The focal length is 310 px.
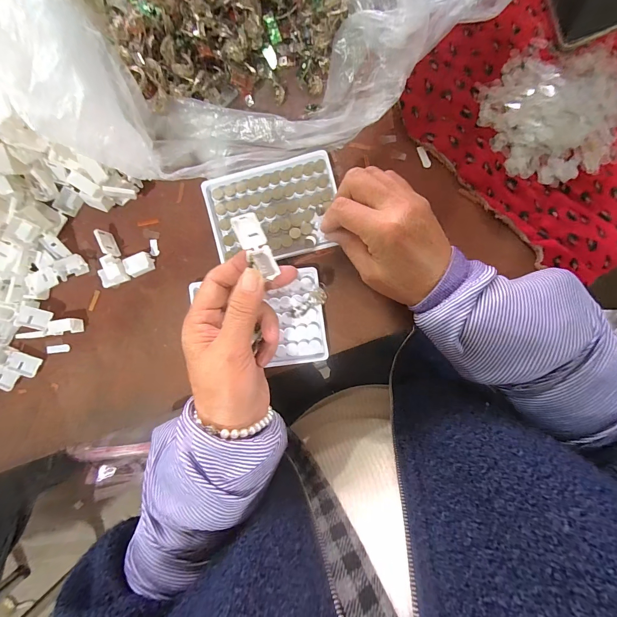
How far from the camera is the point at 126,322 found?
0.318m

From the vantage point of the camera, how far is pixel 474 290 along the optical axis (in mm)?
238

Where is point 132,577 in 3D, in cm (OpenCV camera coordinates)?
(-14.6, 22.3, 25.7)

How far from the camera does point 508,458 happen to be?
208 millimetres

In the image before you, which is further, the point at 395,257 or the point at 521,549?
the point at 395,257

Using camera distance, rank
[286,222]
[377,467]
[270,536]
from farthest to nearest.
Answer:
[286,222] → [377,467] → [270,536]

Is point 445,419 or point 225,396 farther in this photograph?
point 445,419

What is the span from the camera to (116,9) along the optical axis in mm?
297

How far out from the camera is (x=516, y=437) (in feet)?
0.741

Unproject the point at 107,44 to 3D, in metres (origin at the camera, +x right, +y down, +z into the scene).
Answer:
(-0.167, -0.219, 0.257)

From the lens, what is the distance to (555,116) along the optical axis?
311 millimetres

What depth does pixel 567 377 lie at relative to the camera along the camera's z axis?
0.786 ft

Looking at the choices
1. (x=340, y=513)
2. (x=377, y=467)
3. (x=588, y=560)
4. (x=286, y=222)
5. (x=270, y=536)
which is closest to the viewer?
(x=588, y=560)

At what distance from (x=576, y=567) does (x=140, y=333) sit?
36.1 centimetres

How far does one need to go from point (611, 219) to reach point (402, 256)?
10.06 inches

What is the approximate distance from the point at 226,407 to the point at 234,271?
0.342 ft

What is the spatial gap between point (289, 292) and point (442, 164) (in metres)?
0.207

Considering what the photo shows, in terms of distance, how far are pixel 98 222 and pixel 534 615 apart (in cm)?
44.1

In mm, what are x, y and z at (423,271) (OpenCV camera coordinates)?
(91, -29, 246)

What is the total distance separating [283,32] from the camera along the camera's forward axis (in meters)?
0.308

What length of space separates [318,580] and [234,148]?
0.354 meters

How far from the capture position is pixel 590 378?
0.234m

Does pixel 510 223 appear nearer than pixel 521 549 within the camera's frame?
No
